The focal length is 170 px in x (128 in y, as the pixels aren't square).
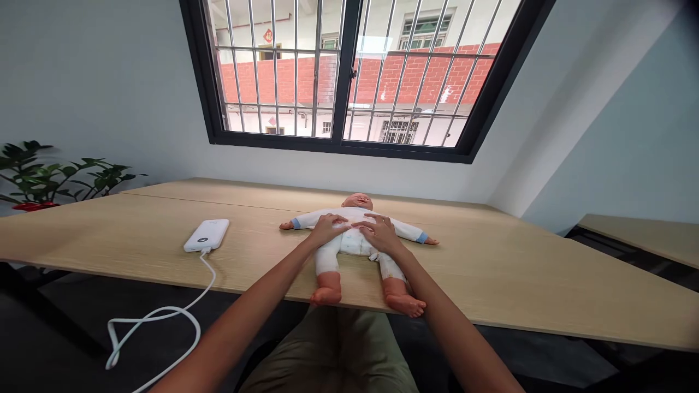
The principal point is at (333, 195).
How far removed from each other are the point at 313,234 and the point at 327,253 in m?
0.064

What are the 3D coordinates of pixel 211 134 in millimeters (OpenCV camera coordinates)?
(-675, -446, 950)

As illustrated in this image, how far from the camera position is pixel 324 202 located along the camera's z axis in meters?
0.805

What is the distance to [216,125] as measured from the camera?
0.927 metres

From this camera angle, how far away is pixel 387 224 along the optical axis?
0.439 metres

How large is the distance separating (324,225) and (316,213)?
0.138m

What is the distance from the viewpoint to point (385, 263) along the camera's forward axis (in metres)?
0.377

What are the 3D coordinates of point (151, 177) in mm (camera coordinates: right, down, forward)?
(-1395, -180, 1312)

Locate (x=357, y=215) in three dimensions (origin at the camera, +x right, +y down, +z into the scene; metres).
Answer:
(0.071, 0.081, 0.518)

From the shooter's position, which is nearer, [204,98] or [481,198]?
[204,98]

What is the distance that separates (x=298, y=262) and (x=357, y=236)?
0.535 feet

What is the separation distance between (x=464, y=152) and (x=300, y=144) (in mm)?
864

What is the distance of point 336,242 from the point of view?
0.415 metres

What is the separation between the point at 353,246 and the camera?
414 millimetres

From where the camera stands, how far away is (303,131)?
4.032 metres

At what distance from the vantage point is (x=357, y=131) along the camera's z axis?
4.369 metres

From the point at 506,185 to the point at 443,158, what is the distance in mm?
355

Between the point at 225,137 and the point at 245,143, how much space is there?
0.118 metres

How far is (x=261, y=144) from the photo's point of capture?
3.043 feet
